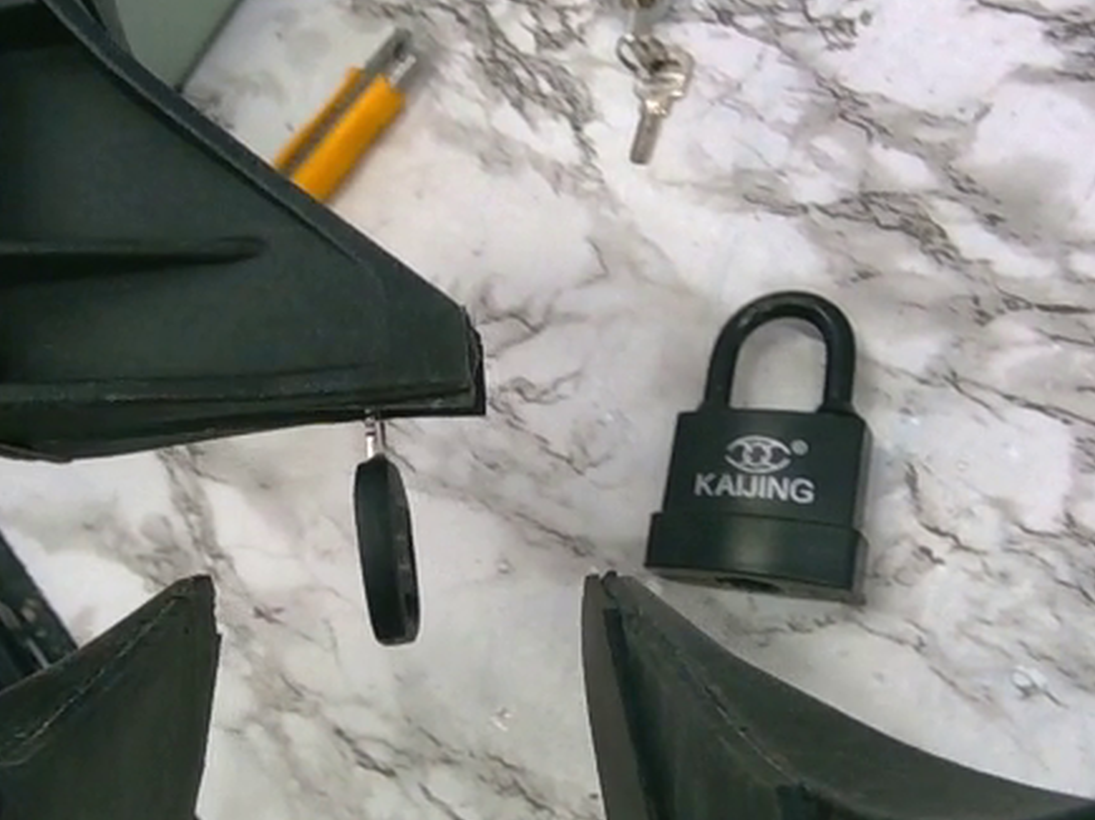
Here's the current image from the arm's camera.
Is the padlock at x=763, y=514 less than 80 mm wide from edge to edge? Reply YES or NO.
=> YES
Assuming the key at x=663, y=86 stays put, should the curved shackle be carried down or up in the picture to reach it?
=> up
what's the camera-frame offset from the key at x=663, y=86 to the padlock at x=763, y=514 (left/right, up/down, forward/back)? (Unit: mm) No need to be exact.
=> 8 to the right, 145 down and 80 back
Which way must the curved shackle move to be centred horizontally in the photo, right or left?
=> left
